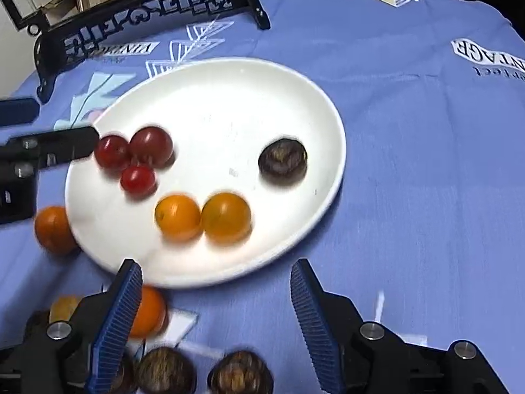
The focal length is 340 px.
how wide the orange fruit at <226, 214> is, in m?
0.036
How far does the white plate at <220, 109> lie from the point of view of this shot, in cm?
35.0
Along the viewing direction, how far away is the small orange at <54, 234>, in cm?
26.5
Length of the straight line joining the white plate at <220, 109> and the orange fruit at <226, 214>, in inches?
6.1
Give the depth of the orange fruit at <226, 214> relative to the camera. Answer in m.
0.231
